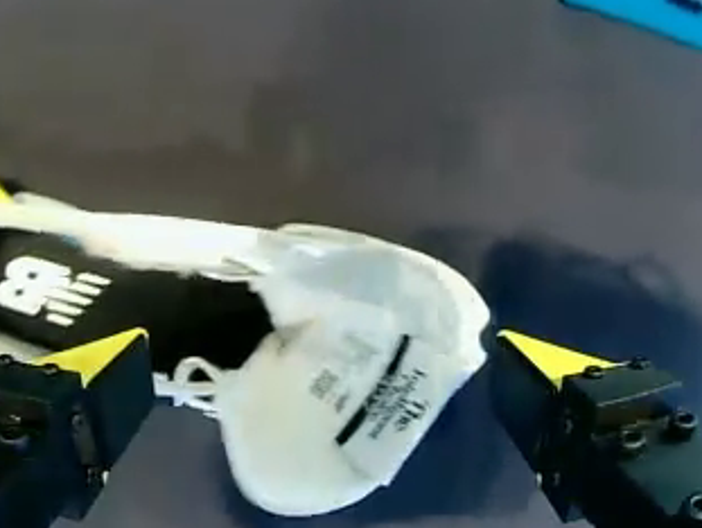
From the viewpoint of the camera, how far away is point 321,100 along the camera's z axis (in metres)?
0.270

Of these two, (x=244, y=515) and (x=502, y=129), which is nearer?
(x=244, y=515)

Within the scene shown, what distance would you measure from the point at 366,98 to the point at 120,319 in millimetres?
189

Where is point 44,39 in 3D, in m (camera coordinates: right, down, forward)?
(-0.203, -0.138, 0.238)

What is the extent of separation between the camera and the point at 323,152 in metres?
0.270

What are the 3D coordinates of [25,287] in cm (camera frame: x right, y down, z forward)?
(-16.2, 2.0, 20.0)

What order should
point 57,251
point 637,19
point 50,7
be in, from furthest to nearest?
1. point 637,19
2. point 50,7
3. point 57,251

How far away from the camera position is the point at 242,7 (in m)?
0.262

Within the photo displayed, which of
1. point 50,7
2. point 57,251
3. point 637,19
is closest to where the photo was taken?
point 57,251

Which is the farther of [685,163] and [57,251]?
[685,163]

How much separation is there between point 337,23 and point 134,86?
0.442 feet

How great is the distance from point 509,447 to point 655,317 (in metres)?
0.150

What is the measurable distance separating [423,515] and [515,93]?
0.285 metres

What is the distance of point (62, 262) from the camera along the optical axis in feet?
0.674

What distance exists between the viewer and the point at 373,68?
0.276 m

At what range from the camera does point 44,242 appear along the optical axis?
0.662 ft

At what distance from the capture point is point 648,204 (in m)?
0.312

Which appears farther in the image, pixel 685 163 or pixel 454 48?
pixel 685 163

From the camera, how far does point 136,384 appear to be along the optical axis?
3.98 inches

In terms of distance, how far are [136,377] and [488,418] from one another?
0.238 metres

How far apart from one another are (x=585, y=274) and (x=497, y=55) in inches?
6.39

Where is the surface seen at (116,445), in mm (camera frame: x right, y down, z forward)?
(-49, 42, 89)

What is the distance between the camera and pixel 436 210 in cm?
28.1
